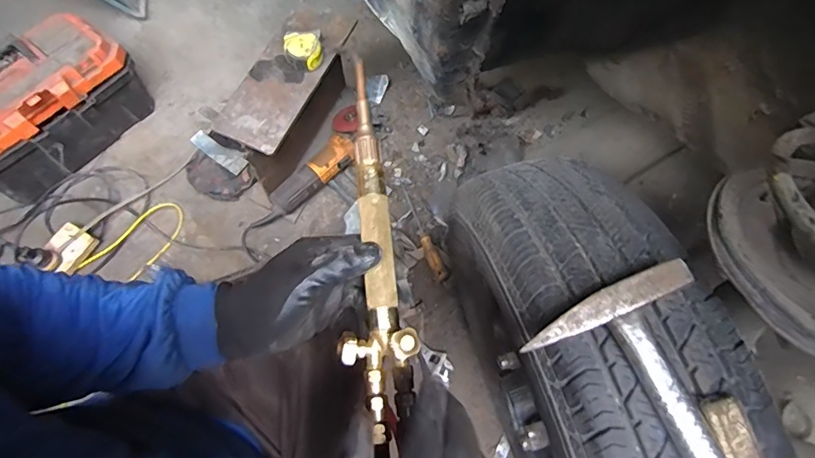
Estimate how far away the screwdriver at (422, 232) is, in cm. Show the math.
Edge pixels: (401, 187), (444, 281)
Actual span parallel to the image plane ≈ 21.2 cm
Span in the image = sqrt((444 - 401)^2 + (281 - 187)^2) = 103 px
Focal length ≈ 480 px
Depth = focal length * actual span / span in the image = 480 * 21.2 / 103 = 98.8 cm
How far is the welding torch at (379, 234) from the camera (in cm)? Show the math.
Edge pixels: (357, 57), (389, 457)
Actual span parallel to the image plane ≈ 35.3 cm
Span in the image = sqrt((389 - 357)^2 + (457 - 57)^2) = 401 px
Depth = focal length * actual span / span in the image = 480 * 35.3 / 401 = 42.3 cm
